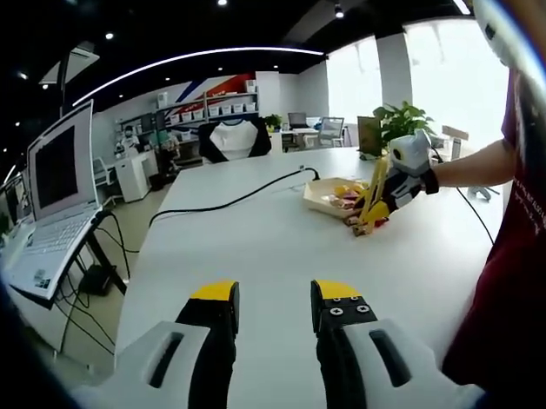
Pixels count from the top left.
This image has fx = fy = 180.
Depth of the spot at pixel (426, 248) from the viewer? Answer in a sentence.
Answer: The range from the camera to the spot at pixel (426, 248) is 0.263m.
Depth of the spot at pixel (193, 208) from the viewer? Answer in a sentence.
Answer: The range from the camera to the spot at pixel (193, 208) is 0.502m.
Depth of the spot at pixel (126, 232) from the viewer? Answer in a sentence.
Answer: The range from the camera to the spot at pixel (126, 232) is 1.717m.
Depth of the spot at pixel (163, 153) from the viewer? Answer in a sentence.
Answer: The range from the camera to the spot at pixel (163, 153) is 3.217m.
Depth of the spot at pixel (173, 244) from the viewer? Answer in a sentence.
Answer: The range from the camera to the spot at pixel (173, 244) is 0.352m.
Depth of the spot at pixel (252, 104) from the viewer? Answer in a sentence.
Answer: The range from the camera to the spot at pixel (252, 104) is 4.263m.
